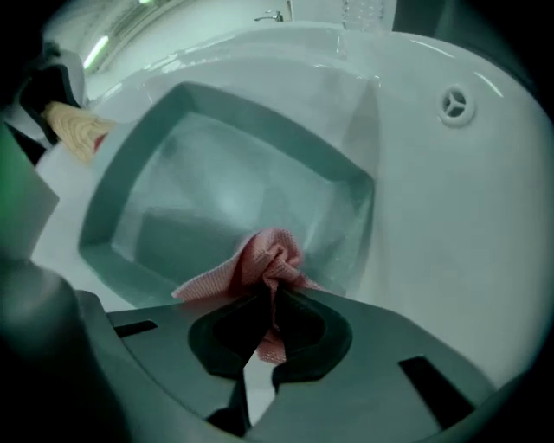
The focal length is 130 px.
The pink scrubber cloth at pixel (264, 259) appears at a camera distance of 9.9 cm.
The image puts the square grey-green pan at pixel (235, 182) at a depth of 10.8 cm.
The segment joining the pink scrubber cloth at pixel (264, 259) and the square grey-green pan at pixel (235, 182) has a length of 6.9 cm.
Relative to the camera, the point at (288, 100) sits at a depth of 11.3 cm.
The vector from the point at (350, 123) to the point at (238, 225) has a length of 16.5 cm.
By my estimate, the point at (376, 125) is 8.6 cm from the camera.
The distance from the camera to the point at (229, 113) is 9.5 cm.
